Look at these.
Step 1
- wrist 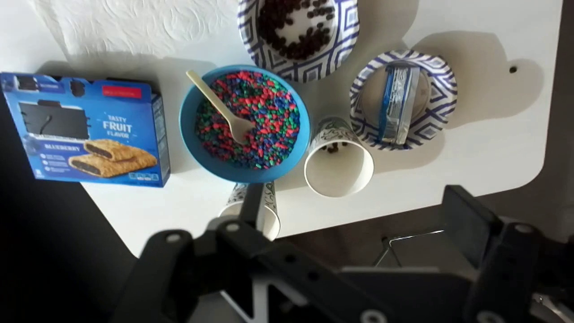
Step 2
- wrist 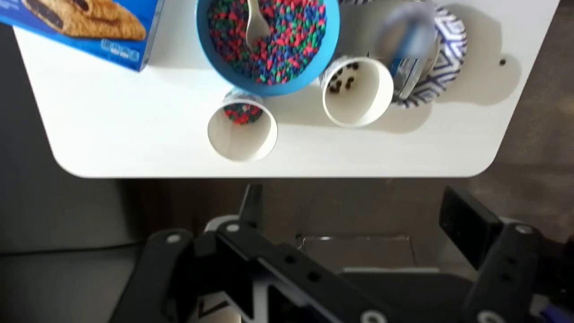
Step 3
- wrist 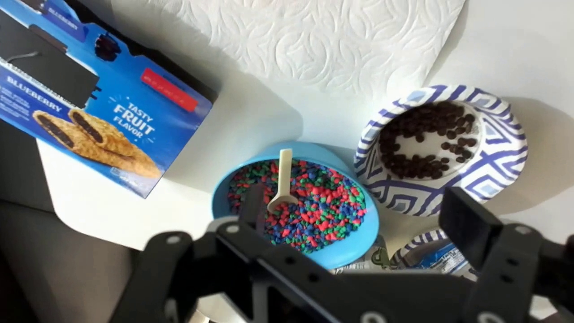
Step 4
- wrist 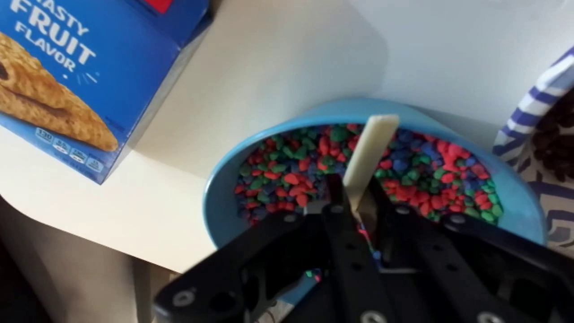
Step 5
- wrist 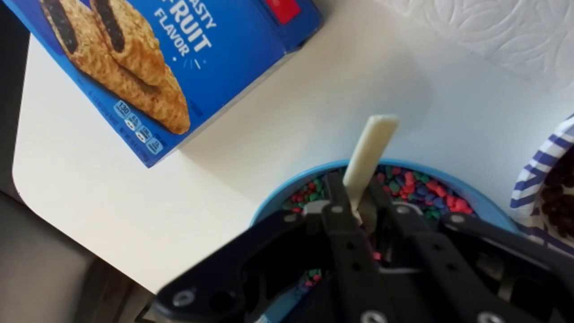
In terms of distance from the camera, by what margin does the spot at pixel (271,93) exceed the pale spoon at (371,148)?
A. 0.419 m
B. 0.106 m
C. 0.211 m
B
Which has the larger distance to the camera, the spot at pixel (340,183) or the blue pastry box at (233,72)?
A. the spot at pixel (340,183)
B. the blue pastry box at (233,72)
B
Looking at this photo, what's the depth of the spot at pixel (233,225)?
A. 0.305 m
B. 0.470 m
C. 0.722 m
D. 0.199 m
A
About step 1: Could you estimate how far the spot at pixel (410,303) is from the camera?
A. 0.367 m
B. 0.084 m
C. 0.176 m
B
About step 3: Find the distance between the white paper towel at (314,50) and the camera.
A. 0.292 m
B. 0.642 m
A
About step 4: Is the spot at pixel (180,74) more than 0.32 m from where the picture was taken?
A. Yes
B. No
B
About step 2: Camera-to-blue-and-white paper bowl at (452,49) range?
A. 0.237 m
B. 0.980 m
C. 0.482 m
C
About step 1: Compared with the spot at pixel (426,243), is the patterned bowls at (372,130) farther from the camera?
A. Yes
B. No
B
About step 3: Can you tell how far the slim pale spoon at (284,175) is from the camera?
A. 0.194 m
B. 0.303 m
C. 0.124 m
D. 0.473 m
B
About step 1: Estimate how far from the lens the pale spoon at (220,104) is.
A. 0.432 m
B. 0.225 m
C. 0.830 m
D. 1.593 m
A
